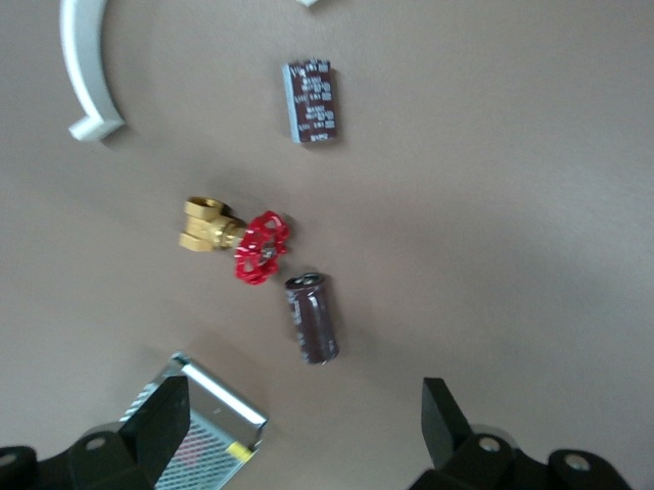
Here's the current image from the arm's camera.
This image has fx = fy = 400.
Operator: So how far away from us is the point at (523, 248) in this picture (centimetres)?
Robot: 27.3 centimetres
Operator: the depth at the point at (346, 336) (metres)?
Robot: 0.310 metres
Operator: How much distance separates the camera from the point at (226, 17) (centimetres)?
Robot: 25.4 centimetres
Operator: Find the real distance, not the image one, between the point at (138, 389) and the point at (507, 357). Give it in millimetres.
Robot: 313 millimetres
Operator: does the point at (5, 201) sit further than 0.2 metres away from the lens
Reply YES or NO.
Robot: YES
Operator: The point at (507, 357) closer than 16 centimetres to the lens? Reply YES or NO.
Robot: NO
